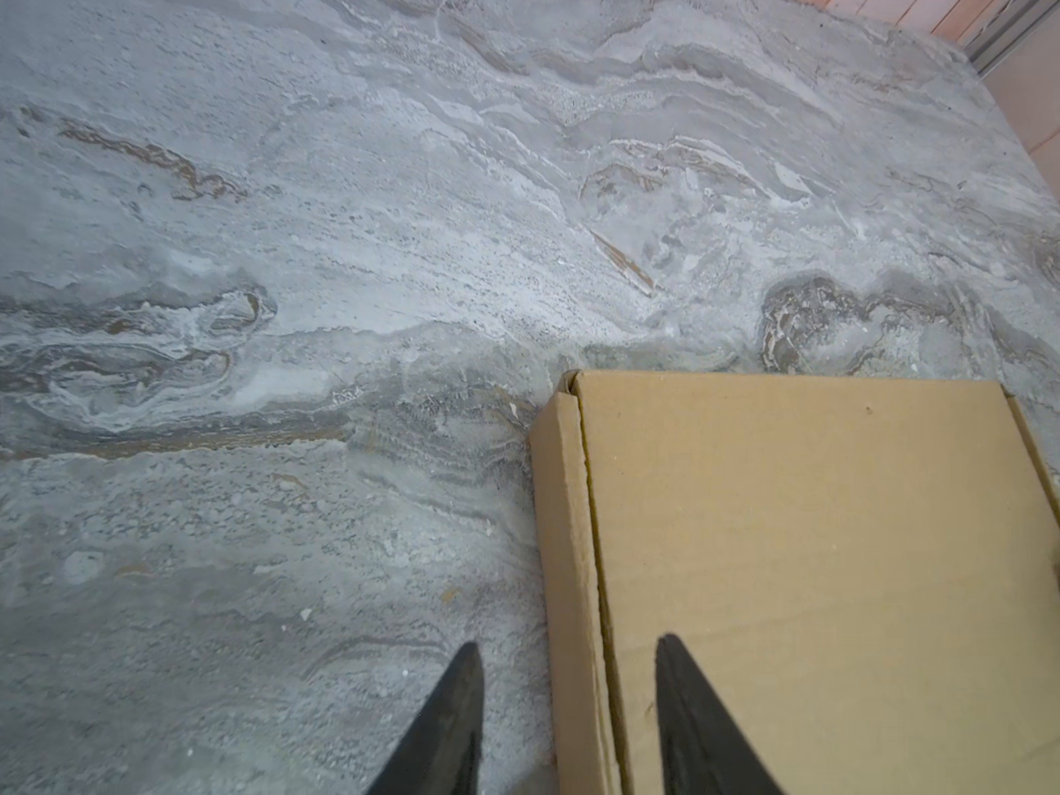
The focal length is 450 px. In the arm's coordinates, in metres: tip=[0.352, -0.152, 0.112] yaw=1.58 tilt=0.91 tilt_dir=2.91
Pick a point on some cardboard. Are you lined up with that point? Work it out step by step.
Cardboard: at (812, 522)
Spot straight below the gripper: (489, 643)
Offset right in the picture ~ 0.123 m
Offset up in the picture ~ 0.042 m
Picture right, in the arm's axes = (cos(yaw), sin(yaw)) = (cos(1.58), sin(1.58)) = (-0.009, 1.000)
Picture up, in the arm's axes = (-sin(yaw), cos(yaw)) = (-1.000, -0.009)
Move = offset right * picture right + offset up * picture up = 0.123 * (-0.009, 1.000) + 0.042 * (-1.000, -0.009) = (-0.043, 0.123) m
Goal = tip + move = (0.352, -0.152) + (-0.043, 0.123) = (0.309, -0.029) m
Length of the move = sqrt((-0.043)**2 + 0.123**2) = 0.130 m
Lined up (within 0.02 m)? 0.130 >= 0.02, so no
